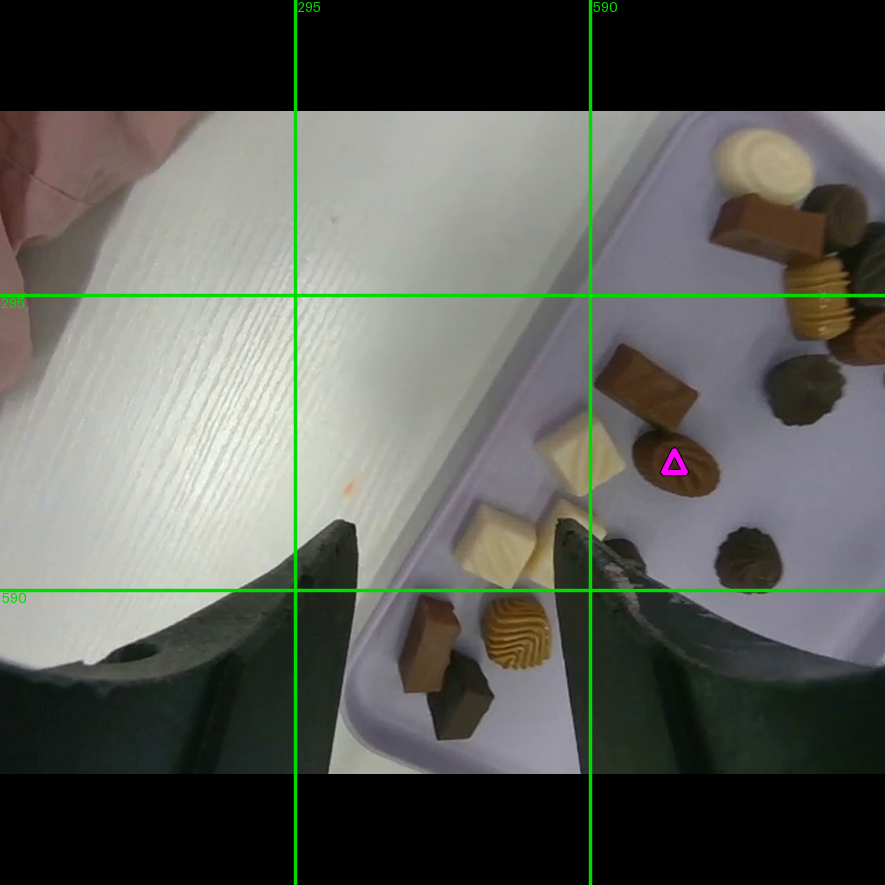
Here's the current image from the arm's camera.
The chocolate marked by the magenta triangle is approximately 23 millimetres in width.
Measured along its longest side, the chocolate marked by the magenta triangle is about 37 millimetres.
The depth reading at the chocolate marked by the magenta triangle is 243 millimetres.
